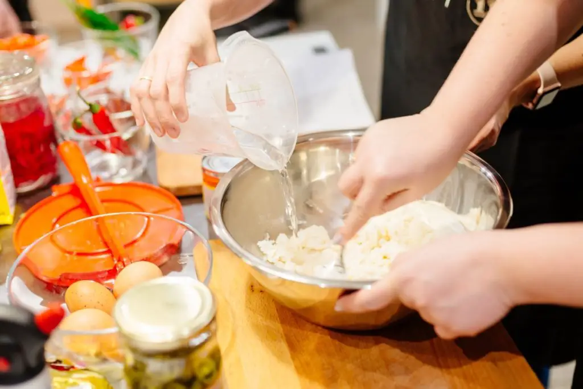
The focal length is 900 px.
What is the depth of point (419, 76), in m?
1.196
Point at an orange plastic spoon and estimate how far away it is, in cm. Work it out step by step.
Position in the image: (92, 197)
Edges: (65, 140), (123, 266)
Apparent size = sqrt((123 - 65)**2 + (266 - 140)**2) = 139 px
Actual size ~ 15.0 cm
Distance from the camera = focal length * actual size / apparent size = 900 * 15.0 / 139 = 97.1 cm
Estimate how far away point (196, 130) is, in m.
0.869
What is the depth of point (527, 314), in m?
1.164
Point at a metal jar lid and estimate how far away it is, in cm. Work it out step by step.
Position in the image: (164, 312)
Edges: (118, 325), (213, 299)
Apparent size = sqrt((213 - 118)**2 + (325 - 299)**2) = 98 px
Actual size ~ 7.5 cm
Distance from the camera = focal length * actual size / apparent size = 900 * 7.5 / 98 = 68.9 cm
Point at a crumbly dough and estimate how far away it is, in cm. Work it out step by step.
Position in the image: (370, 242)
Edges: (267, 261), (488, 216)
Apparent size = sqrt((488 - 267)**2 + (261 - 216)**2) = 226 px
Actual size ~ 22.9 cm
Distance from the camera = focal length * actual size / apparent size = 900 * 22.9 / 226 = 91.2 cm
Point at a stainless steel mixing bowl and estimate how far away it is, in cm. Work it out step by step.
Position in the image: (327, 208)
Edges: (217, 233), (509, 193)
Apparent size = sqrt((509 - 217)**2 + (233 - 193)**2) = 295 px
Actual size ~ 30.1 cm
Distance from the camera = focal length * actual size / apparent size = 900 * 30.1 / 295 = 91.8 cm
